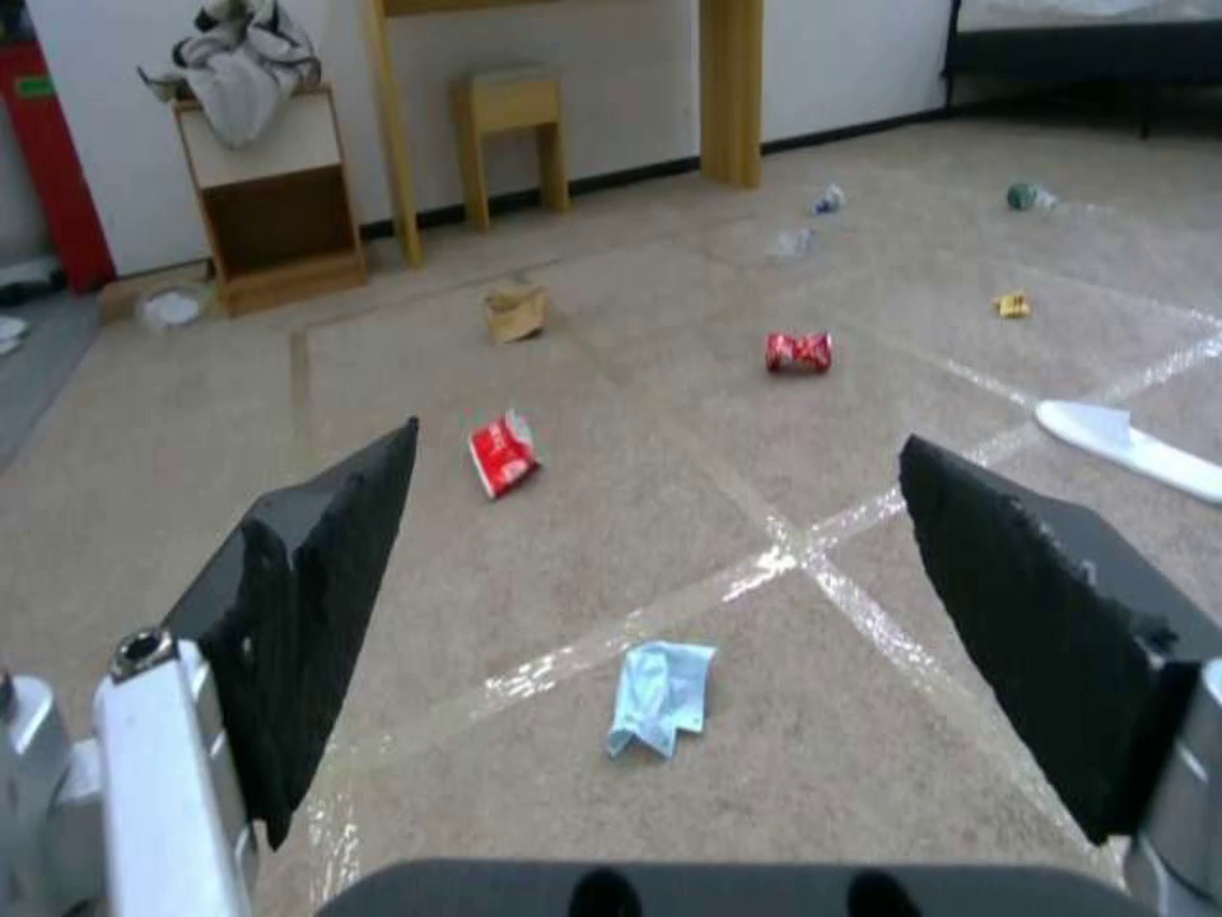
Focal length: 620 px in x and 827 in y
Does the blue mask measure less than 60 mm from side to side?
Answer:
no
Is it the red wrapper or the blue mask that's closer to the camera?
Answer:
the blue mask
